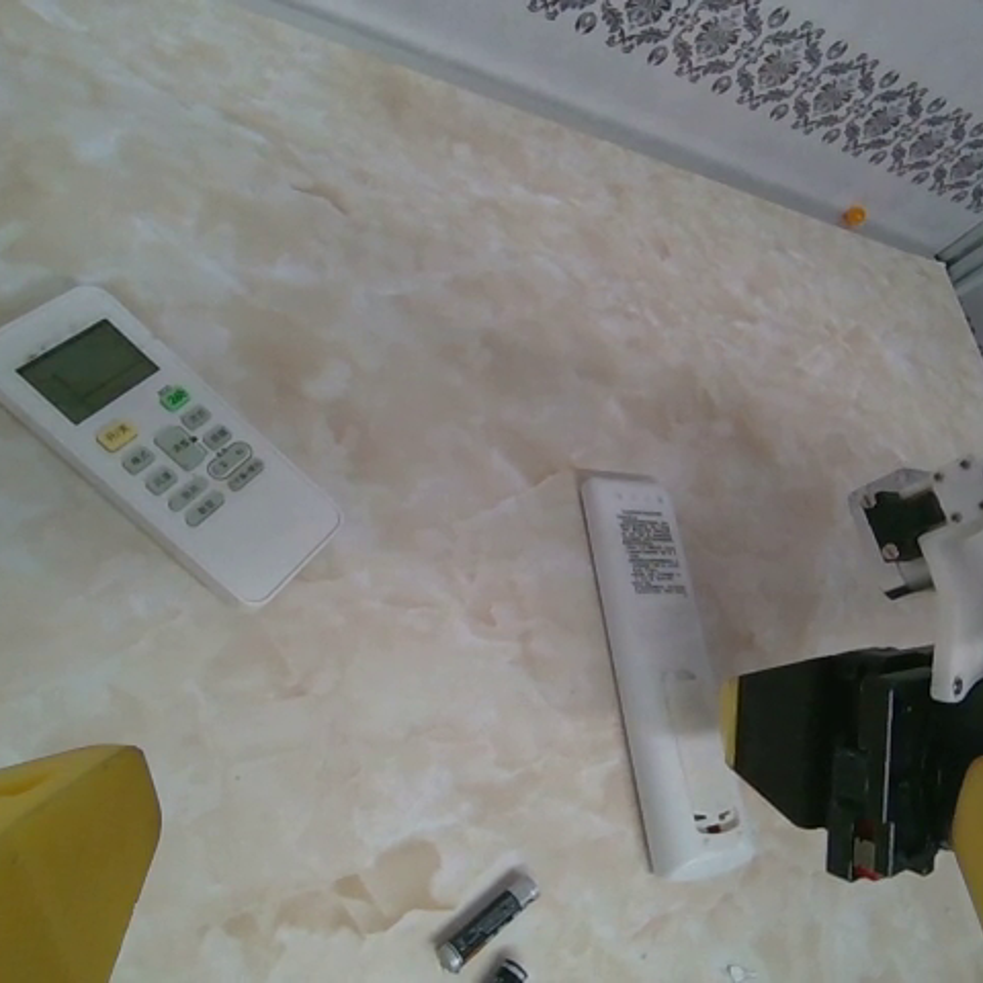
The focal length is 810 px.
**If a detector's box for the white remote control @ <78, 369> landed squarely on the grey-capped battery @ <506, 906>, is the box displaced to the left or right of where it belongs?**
Right.

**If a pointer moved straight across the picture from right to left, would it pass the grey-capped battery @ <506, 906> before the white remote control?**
Yes.

